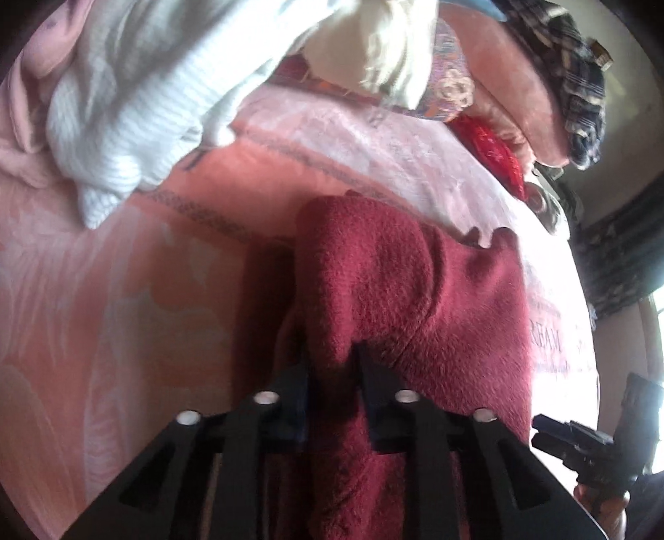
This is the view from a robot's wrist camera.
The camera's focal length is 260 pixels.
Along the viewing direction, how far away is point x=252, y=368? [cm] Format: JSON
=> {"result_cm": 13.9}
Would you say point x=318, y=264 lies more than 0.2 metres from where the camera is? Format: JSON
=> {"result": false}
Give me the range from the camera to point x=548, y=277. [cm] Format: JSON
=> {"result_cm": 39.5}
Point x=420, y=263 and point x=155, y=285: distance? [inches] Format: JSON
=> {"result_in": 6.5}
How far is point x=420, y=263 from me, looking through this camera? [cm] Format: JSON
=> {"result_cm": 14.9}
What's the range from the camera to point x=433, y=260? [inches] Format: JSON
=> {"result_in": 6.2}
